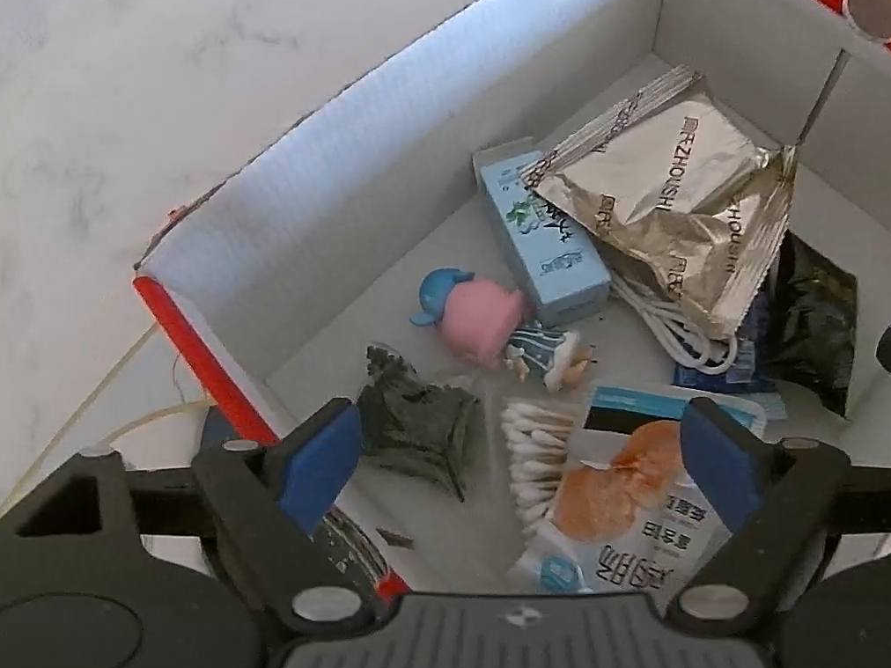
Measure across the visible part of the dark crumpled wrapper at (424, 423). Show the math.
Physical span: about 4.8 cm
Edges: (358, 396), (473, 444)
Span in pixels = sqrt((473 - 358)^2 + (444 - 396)^2) = 125 px
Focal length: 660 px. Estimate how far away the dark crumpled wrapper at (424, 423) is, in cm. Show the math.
Depth = focal length * physical span / span in pixels = 660 * 4.8 / 125 = 25.3 cm
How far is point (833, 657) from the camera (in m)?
0.050
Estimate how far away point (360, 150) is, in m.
0.227
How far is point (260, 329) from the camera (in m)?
0.239
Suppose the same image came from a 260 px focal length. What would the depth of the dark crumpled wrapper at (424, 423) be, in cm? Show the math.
Depth = focal length * physical span / span in pixels = 260 * 4.8 / 125 = 10.0 cm
